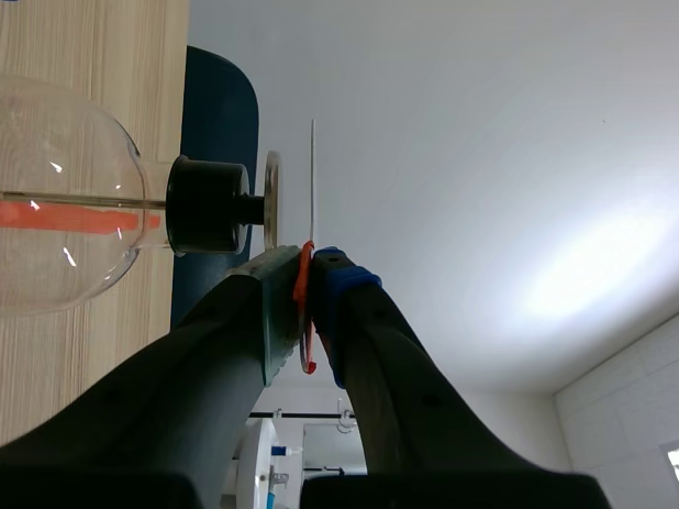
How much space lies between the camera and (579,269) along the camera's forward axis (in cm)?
152.8

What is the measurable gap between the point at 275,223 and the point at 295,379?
7.975 feet

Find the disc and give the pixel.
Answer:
[314,176]

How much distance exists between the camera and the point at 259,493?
207.9cm

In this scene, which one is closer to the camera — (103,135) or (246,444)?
(103,135)

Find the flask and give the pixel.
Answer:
(51, 209)

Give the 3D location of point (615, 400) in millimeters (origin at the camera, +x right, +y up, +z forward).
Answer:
(1347, -713, 2050)

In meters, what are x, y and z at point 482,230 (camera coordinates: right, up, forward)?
(0.460, 0.078, 1.369)

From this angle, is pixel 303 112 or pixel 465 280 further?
pixel 465 280

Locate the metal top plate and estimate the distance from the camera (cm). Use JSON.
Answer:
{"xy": [271, 197], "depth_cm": 15.3}

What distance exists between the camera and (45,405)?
282mm

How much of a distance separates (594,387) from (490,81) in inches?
75.67

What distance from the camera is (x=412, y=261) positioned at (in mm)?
1510

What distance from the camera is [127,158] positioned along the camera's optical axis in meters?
0.157

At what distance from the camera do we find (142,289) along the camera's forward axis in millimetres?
435

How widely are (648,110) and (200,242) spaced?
3.997 feet

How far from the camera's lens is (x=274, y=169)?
156 millimetres

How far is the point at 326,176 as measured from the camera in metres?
1.198

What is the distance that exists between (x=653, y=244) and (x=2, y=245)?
1.719m

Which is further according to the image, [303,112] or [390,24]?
[303,112]
